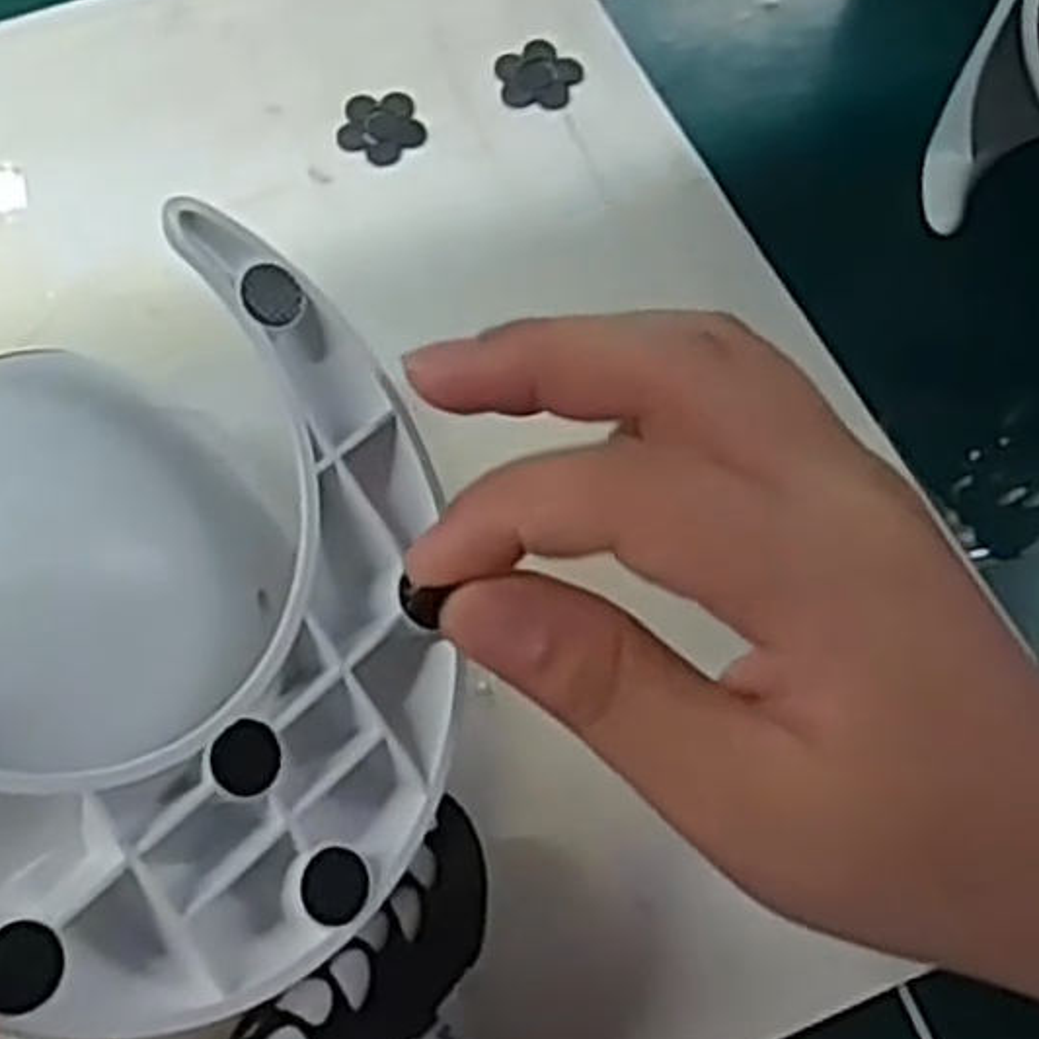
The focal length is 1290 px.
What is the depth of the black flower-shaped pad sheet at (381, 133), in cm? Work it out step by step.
Opposite edges: (336, 134), (427, 135)
Actual span: about 2.8 cm
Apparent span = sqrt((427 - 336)^2 + (135 - 134)^2) = 91 px
Depth = focal length * actual span / apparent span = 1290 * 2.8 / 91 = 39.7 cm
